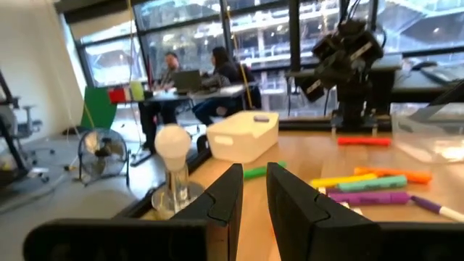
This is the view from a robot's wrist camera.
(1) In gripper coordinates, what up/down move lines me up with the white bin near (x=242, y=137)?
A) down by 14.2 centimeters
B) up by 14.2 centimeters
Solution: A) down by 14.2 centimeters
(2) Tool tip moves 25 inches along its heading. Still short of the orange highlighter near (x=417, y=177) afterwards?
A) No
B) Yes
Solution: A) No
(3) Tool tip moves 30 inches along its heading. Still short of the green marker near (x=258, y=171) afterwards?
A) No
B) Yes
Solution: A) No
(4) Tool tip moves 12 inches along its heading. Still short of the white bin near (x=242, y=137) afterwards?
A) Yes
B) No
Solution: A) Yes
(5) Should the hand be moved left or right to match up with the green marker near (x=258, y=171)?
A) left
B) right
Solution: B) right
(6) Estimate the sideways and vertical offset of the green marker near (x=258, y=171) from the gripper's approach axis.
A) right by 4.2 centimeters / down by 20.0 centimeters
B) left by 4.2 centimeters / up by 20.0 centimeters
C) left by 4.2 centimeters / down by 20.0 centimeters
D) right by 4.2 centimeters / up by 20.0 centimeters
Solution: A) right by 4.2 centimeters / down by 20.0 centimeters
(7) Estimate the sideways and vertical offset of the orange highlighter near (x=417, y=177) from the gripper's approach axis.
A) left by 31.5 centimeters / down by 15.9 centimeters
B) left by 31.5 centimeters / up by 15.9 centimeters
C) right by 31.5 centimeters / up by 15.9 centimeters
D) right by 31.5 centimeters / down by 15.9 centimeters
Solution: D) right by 31.5 centimeters / down by 15.9 centimeters
